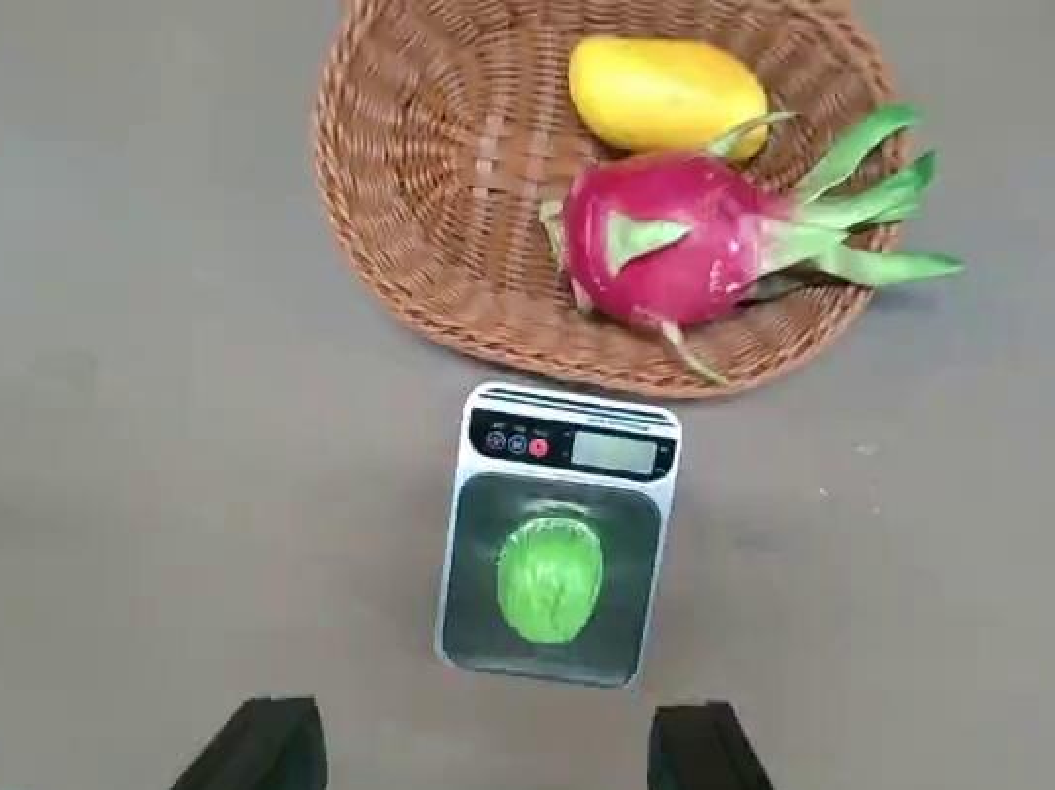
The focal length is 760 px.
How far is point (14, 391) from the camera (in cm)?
53.1
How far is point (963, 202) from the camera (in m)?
0.49
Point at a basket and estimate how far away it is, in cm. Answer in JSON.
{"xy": [448, 126], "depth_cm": 48.8}
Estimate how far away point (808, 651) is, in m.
0.55
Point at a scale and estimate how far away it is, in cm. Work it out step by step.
Pixel: (561, 504)
Edge pixels: (536, 677), (577, 394)
Size in the image = √((577 - 536)² + (677 - 394)²) = 286 px
Physical size ≈ 20.1 cm
Depth = focal length × physical size / size in the image = 760 × 20.1 / 286 = 53.4 cm
